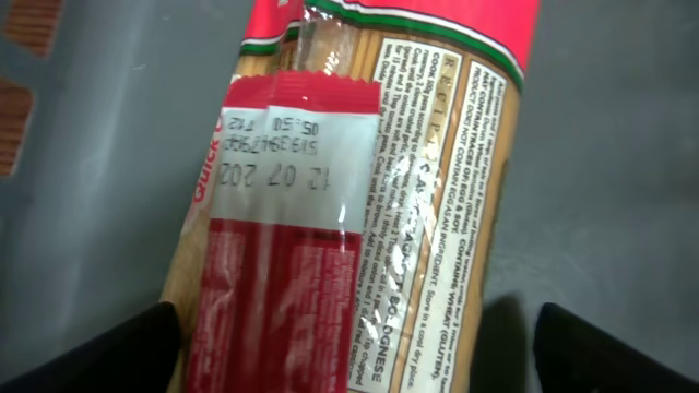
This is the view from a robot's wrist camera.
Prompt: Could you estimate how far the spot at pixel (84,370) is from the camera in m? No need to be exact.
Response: 0.06

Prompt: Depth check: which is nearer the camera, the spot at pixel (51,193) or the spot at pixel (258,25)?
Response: spot at pixel (258,25)

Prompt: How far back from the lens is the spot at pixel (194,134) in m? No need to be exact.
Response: 0.12

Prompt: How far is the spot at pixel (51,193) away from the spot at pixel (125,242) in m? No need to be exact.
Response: 0.03

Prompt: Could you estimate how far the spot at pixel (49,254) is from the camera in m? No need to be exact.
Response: 0.11

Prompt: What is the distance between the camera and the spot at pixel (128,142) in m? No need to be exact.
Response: 0.12

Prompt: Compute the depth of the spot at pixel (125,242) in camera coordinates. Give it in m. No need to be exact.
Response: 0.12

